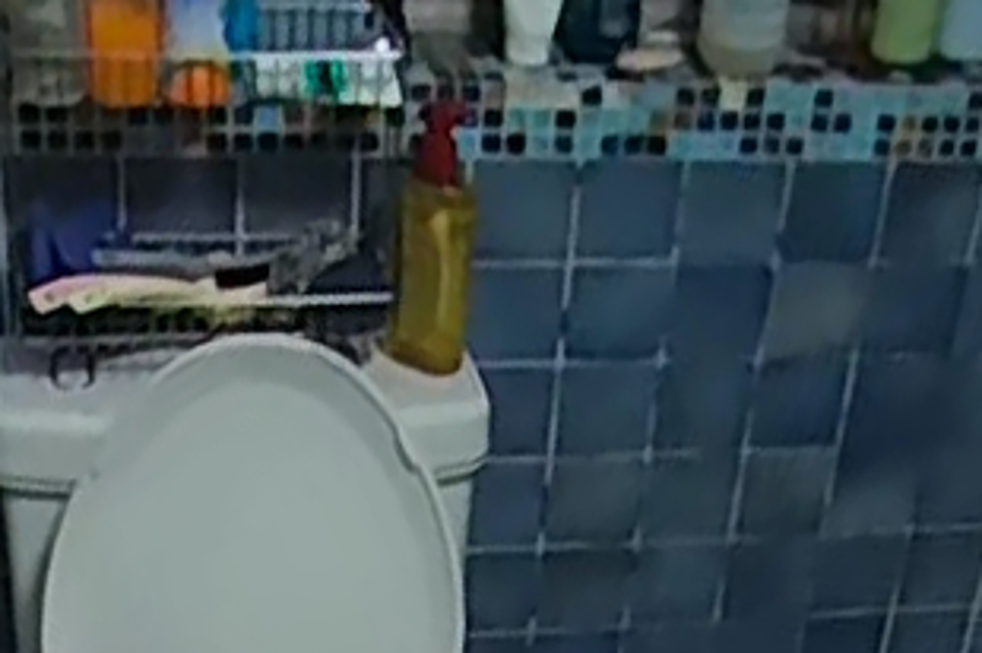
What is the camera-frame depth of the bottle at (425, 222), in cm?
155.1
